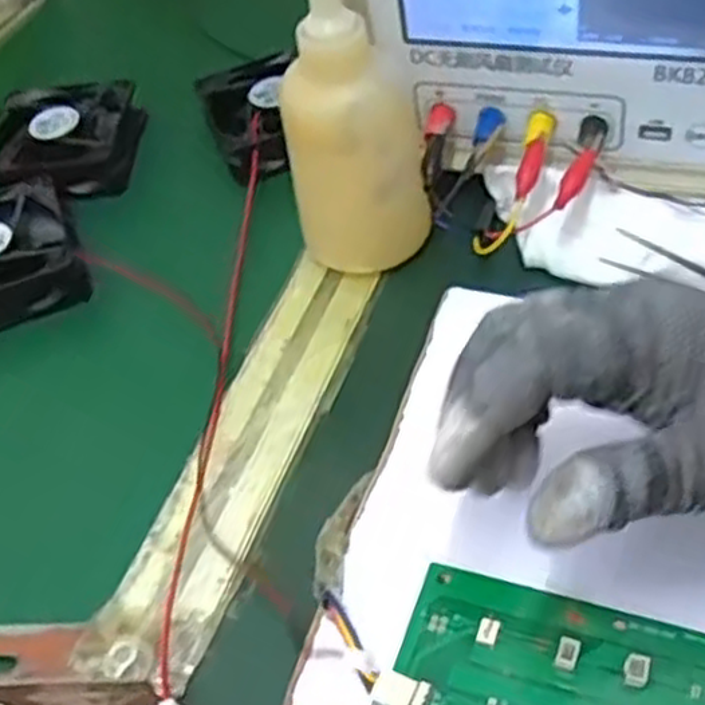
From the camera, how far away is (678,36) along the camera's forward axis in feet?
1.240

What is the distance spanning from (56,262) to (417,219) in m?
0.179

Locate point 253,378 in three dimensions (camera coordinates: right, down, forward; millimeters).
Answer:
(-42, 13, 414)

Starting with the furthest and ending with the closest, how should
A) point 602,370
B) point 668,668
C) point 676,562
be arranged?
point 676,562 → point 668,668 → point 602,370

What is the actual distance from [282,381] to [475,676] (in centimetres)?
16.7

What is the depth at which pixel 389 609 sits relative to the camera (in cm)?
30.8

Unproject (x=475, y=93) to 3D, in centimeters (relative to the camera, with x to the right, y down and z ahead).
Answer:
(6.1, -12.4, 43.4)

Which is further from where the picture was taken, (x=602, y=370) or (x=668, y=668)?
(x=668, y=668)

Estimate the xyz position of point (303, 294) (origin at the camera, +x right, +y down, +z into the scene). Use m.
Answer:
(-0.021, -0.027, 0.440)

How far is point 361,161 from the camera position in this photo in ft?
1.298

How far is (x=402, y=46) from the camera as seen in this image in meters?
0.428

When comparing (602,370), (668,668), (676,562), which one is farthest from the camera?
(676,562)

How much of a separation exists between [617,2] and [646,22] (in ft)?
0.050

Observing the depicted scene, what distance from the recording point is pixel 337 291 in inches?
17.33

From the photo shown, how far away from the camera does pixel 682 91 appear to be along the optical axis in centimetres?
39.5

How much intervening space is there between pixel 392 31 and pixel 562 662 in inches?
11.39

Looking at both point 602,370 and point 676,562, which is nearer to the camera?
point 602,370

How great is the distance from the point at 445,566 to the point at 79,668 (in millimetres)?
136

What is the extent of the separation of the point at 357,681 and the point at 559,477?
4.04 inches

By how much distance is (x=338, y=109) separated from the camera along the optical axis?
14.90 inches

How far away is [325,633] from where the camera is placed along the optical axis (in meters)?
0.305

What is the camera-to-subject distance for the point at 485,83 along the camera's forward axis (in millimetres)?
428
